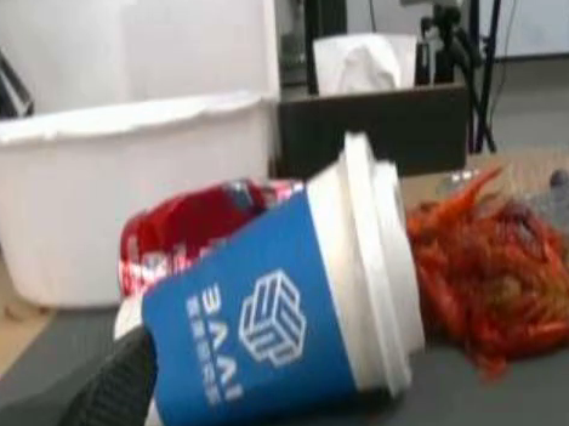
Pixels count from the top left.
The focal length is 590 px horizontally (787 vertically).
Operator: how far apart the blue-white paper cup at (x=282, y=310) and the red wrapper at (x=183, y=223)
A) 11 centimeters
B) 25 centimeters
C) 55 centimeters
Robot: A)
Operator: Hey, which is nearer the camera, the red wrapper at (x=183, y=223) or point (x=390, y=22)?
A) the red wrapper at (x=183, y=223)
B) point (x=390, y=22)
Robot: A)
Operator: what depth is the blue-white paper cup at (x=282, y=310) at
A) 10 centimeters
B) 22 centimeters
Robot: B)
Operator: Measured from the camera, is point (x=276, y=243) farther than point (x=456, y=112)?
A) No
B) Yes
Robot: A)
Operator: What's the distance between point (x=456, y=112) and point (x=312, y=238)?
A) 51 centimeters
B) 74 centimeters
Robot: A)
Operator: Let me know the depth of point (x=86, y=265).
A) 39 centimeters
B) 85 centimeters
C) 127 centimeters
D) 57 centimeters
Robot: A)
